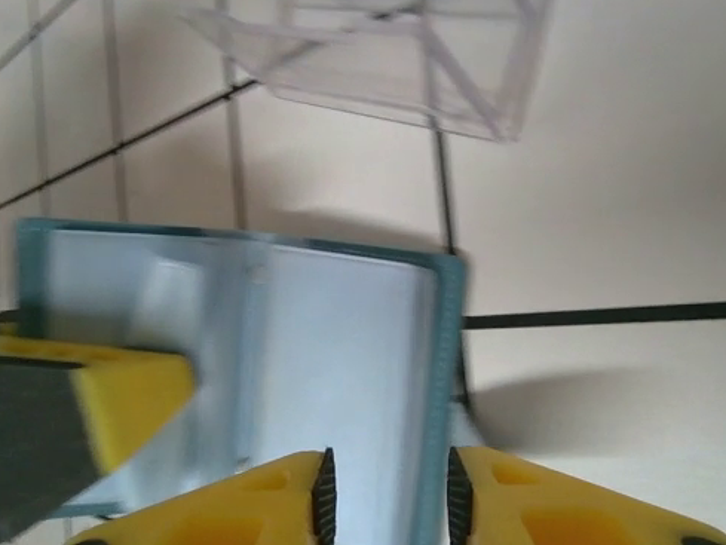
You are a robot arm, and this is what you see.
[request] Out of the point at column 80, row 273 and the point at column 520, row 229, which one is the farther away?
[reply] The point at column 80, row 273
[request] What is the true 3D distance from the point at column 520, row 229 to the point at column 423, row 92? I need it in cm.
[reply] Approx. 5.4 cm
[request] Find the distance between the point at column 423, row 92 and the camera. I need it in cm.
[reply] Approx. 18.0 cm
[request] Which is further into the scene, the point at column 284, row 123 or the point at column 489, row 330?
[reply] The point at column 284, row 123
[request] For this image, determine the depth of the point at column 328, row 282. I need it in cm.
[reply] Approx. 18.6 cm
